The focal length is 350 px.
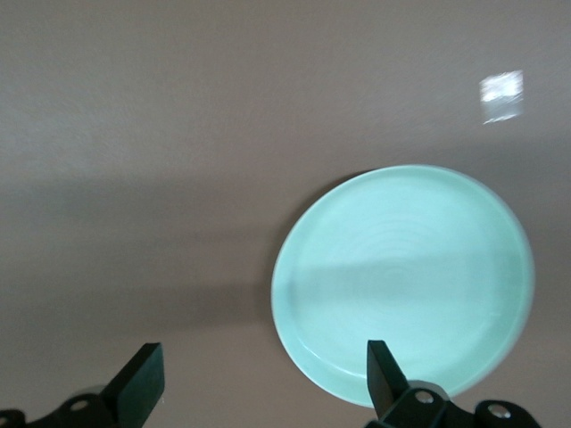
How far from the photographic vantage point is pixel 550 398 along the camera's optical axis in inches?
11.23

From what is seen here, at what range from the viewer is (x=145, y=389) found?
132 millimetres

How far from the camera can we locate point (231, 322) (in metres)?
0.266

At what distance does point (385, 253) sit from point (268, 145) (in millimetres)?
116

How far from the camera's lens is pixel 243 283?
0.259m

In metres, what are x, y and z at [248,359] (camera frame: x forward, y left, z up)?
(0.272, 0.031, -0.112)

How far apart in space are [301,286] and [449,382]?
143mm

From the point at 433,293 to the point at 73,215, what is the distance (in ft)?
0.892

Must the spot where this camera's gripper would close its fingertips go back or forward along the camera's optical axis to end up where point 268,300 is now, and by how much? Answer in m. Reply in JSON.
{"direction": "forward", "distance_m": 0.099}

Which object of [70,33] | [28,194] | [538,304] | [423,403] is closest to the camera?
[423,403]

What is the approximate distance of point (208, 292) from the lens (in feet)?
0.854

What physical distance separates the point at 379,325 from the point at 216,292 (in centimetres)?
12.8

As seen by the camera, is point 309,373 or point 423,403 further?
point 309,373

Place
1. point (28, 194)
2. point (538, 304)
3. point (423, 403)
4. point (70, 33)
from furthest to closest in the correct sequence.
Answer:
point (538, 304)
point (28, 194)
point (70, 33)
point (423, 403)

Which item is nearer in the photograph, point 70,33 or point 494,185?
point 70,33

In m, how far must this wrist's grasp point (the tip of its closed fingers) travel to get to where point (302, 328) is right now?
0.106

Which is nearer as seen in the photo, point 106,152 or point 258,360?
point 106,152

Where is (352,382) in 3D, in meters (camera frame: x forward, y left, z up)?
(0.273, -0.051, -0.130)

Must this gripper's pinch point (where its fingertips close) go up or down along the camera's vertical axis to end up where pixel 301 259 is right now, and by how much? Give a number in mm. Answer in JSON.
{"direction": "up", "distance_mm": 32}

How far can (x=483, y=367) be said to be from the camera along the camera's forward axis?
10.54 inches

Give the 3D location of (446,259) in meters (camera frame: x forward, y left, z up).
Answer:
(0.257, -0.118, -0.031)

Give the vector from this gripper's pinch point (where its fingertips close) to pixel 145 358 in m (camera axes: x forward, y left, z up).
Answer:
(-0.030, 0.045, 0.007)

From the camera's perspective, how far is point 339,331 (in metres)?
0.267

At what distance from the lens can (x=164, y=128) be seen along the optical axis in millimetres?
236

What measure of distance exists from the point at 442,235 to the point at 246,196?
0.145 meters

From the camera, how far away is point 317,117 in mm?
236

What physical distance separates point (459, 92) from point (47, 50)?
0.906ft
